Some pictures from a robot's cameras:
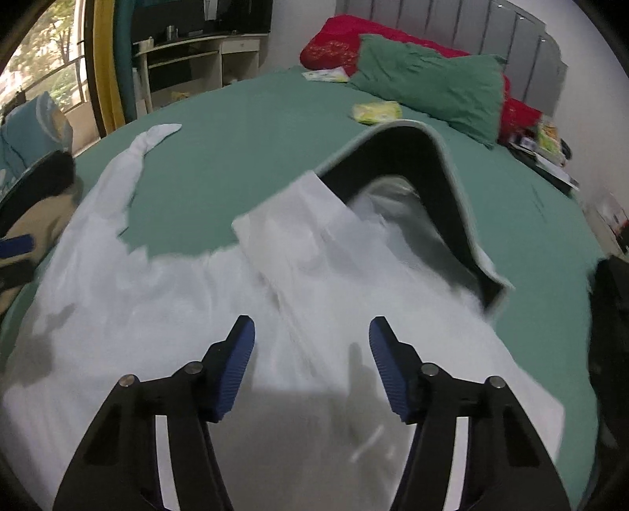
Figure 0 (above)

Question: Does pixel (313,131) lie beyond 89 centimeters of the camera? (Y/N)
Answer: N.

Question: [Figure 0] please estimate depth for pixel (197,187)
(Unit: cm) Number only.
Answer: 26.8

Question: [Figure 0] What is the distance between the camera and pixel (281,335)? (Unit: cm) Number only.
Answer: 16.5

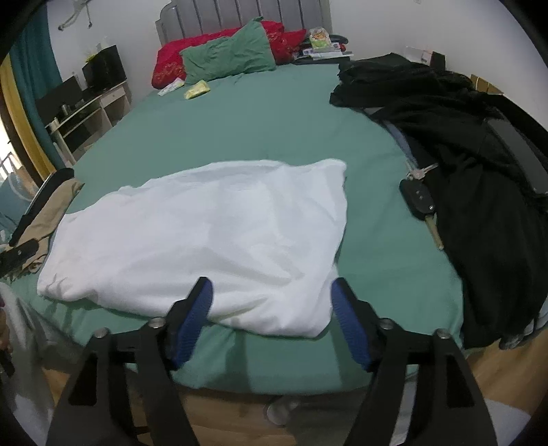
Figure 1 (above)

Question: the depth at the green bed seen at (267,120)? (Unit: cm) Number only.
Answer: 42.5

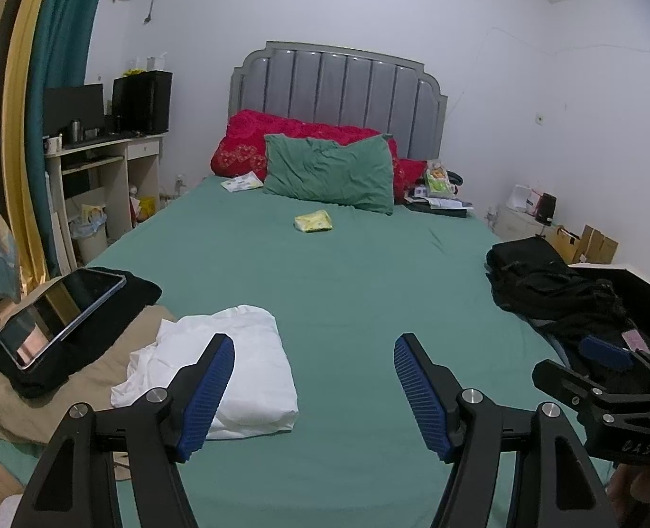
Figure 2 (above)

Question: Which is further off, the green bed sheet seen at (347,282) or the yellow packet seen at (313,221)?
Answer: yellow packet

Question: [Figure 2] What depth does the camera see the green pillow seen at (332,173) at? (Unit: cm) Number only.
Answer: 127.9

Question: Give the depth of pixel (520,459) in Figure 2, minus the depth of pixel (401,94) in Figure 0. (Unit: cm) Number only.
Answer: -60.0

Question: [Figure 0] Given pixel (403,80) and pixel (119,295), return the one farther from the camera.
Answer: pixel (403,80)

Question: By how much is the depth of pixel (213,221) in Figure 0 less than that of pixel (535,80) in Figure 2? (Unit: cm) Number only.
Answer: 139.1

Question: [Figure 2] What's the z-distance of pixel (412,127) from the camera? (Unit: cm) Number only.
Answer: 178.9

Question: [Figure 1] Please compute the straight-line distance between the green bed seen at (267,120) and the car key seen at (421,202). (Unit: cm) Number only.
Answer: 35.6

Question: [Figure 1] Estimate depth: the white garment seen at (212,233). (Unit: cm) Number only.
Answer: 18.8

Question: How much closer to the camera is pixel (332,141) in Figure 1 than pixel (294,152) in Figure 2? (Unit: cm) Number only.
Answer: 102.4

